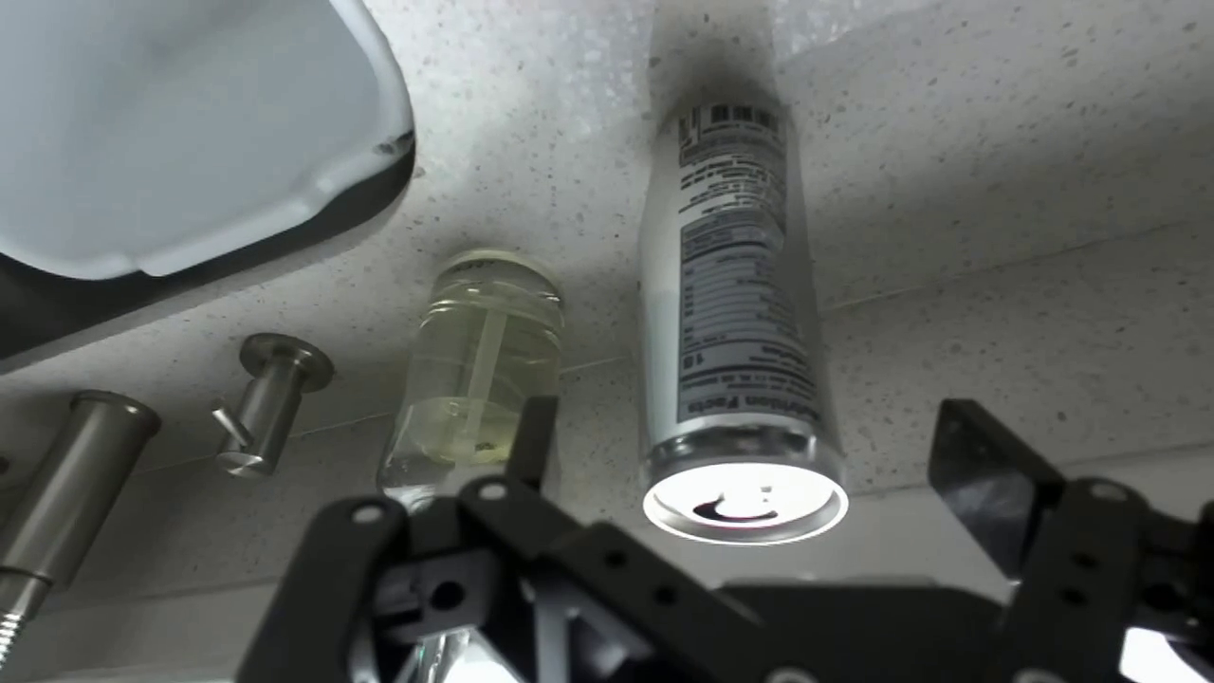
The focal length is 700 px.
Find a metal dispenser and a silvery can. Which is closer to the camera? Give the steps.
Metal dispenser: pixel (274, 403), depth ~ 39.3 cm
Silvery can: pixel (735, 312), depth ~ 19.7 cm
Compare the depths: 19.7 < 39.3
Answer: silvery can
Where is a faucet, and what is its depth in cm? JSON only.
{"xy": [82, 473], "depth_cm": 43.8}
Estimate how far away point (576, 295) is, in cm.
36.0
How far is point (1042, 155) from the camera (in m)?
0.278
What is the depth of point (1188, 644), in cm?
11.2
